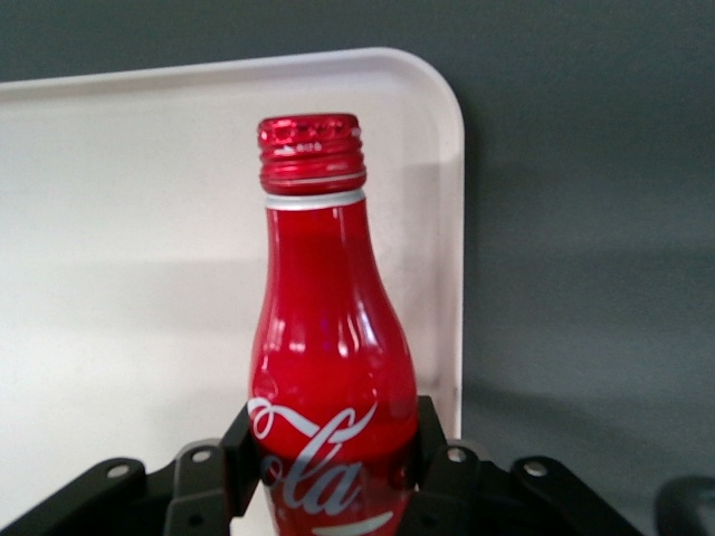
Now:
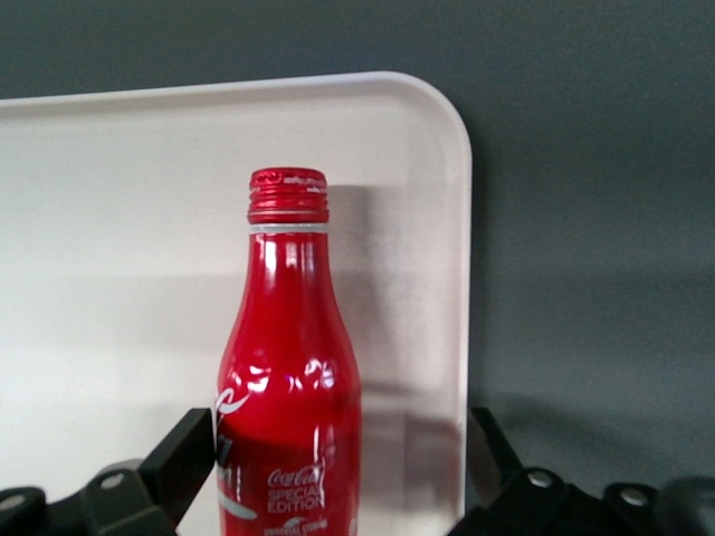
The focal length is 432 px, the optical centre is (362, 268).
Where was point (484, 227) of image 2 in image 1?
[477, 200]
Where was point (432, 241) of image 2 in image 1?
[427, 215]
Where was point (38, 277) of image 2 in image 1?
[45, 257]
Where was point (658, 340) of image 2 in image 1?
[645, 306]
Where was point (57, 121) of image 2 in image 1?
[57, 103]
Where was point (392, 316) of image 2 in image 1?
[389, 288]
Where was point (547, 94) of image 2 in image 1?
[538, 67]
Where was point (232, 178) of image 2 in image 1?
[234, 156]
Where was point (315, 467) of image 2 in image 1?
moved
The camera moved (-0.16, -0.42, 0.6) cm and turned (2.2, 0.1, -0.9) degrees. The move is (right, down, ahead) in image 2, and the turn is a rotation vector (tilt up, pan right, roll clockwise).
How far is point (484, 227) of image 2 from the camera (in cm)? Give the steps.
Match in image 1: (477, 200)
Lens distortion: small
Without the rotation = (477, 200) rotated by (-2.2, -0.1, 0.9) degrees = (477, 219)
Parallax in y = 219 − 227 = -8 px, too small to triangulate
Depth by eye ≈ 17.6 cm
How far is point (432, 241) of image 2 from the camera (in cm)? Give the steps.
Match in image 1: (427, 215)
Lens distortion: small
Without the rotation = (427, 215) rotated by (-2.2, -0.1, 0.9) degrees = (427, 233)
Parallax in y = 233 − 241 = -8 px, too small to triangulate
Depth by eye ≈ 17.8 cm
